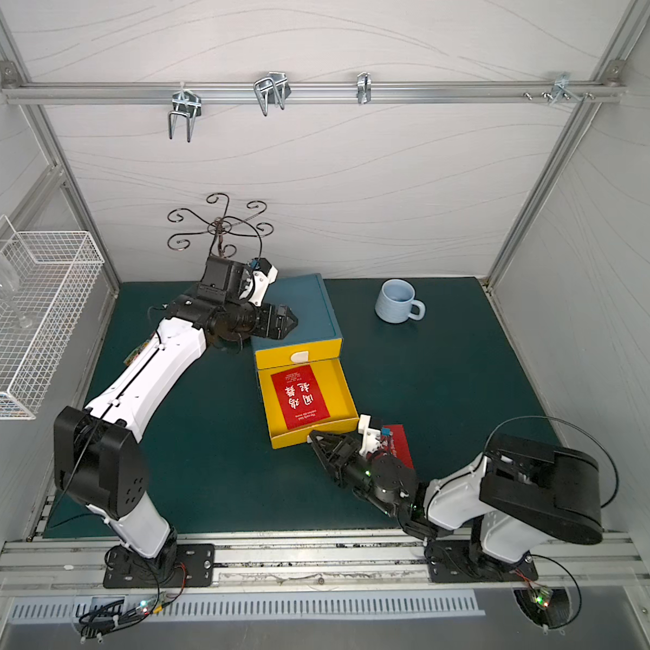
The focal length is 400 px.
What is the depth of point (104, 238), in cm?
112.9
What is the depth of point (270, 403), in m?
0.893
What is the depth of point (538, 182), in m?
1.005
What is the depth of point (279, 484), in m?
0.859
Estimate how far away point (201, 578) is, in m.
0.736
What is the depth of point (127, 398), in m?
0.477
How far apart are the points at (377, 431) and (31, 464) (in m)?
0.739
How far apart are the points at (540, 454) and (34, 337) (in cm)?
72.4
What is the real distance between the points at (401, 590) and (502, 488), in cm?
39.8
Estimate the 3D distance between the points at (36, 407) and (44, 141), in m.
0.623
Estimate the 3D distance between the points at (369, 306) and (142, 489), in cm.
83.1
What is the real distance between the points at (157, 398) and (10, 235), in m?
0.516
